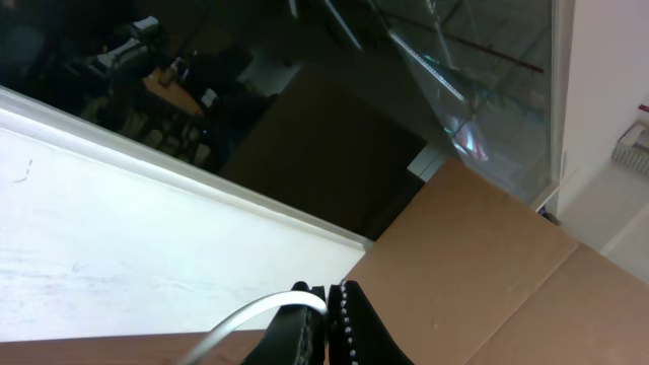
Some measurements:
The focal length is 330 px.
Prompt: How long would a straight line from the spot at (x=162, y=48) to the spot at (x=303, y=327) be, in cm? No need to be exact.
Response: roughly 56 centimeters

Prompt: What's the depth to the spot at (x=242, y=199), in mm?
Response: roughly 665 millimeters

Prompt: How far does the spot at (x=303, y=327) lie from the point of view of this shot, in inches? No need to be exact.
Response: roughly 3 inches

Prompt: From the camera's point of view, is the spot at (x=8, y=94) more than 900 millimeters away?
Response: no

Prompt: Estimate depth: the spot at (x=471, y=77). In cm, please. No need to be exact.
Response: roughly 116 centimeters

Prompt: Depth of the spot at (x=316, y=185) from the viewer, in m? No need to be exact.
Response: roughly 0.88 meters

